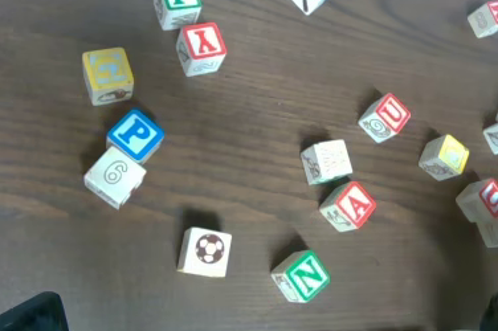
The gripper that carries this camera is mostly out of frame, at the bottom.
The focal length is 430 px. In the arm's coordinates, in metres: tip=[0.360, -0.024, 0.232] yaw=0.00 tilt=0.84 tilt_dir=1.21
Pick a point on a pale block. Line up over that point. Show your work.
Pale block: pixel (207, 244)
Spot straight below the gripper: (144, 308)
Error right in the picture ≈ 0.036 m
Error up in the picture ≈ 0.044 m
Picture right, in the arm's axes = (cos(yaw), sin(yaw)) = (cos(0.00), sin(0.00)) = (1.000, 0.000)
Picture up, in the arm's axes = (-sin(yaw), cos(yaw)) = (0.000, 1.000)
Move = error right × picture right + error up × picture up = 0.036 × (1.000, 0.000) + 0.044 × (0.000, 1.000) = (0.036, 0.044) m
Goal = tip + move = (0.360, -0.024) + (0.036, 0.044) = (0.396, 0.020) m
Distance to move = √(0.036² + 0.044²) = 0.057 m
Lined up to begin with (within 0.02 m)? 0.057 ≥ 0.02, so no
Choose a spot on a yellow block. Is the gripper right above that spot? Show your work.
Yellow block: pixel (106, 68)
Spot straight below the gripper: (144, 308)
Error right in the picture ≈ -0.046 m
Error up in the picture ≈ 0.166 m
Picture right, in the arm's axes = (cos(yaw), sin(yaw)) = (cos(0.00), sin(0.00)) = (1.000, 0.000)
Picture up, in the arm's axes = (-sin(yaw), cos(yaw)) = (0.000, 1.000)
Move = error right × picture right + error up × picture up = -0.046 × (1.000, 0.000) + 0.166 × (0.000, 1.000) = (-0.046, 0.166) m
Goal = tip + move = (0.360, -0.024) + (-0.046, 0.166) = (0.314, 0.142) m
Distance to move = √((-0.046)² + 0.166²) = 0.172 m
Lined up (within 0.02 m)? 0.172 ≥ 0.02, so no
